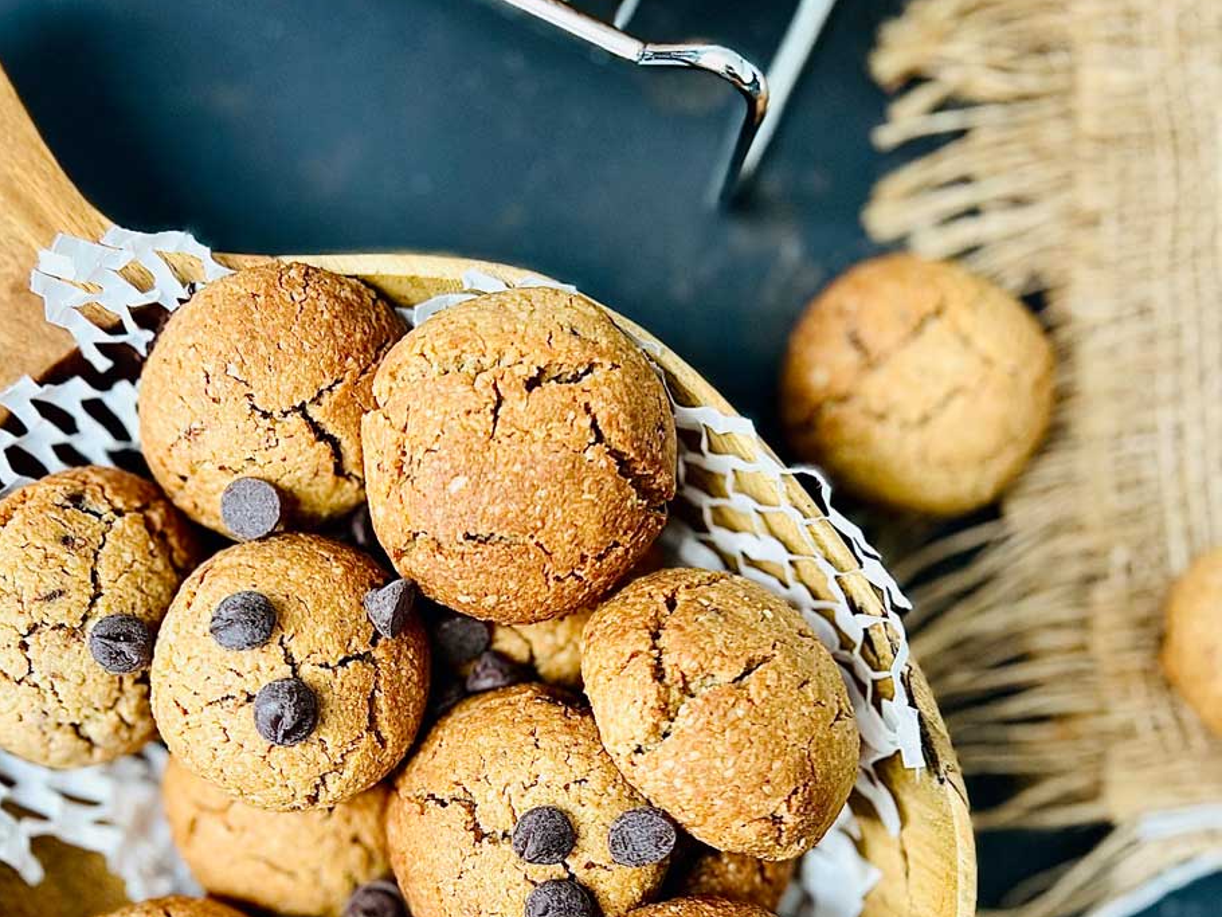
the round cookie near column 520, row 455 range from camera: 31.0 centimetres
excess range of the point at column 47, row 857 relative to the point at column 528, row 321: 4.8 centimetres
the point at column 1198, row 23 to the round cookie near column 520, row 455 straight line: 17.6 centimetres
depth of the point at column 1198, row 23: 40.0 centimetres
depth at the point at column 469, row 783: 32.8 centimetres
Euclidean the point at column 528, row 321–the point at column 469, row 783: 6.6 centimetres
